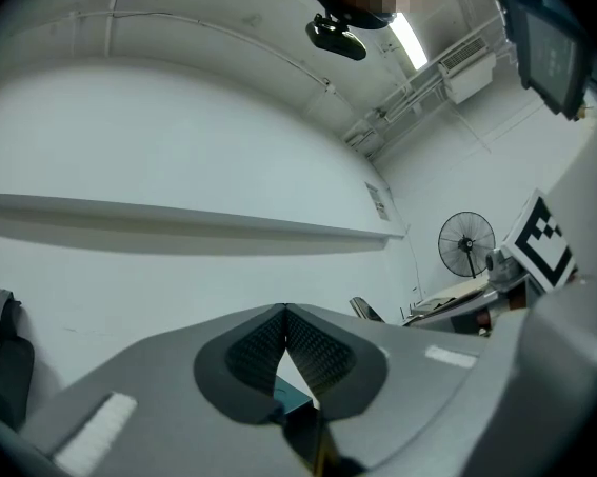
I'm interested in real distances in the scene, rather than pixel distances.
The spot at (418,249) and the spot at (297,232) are 7 ft apart.
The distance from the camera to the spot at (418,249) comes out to 7 ft.
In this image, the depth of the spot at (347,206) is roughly 5 ft.
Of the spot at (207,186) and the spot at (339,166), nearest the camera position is the spot at (207,186).
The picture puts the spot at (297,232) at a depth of 4 ft.
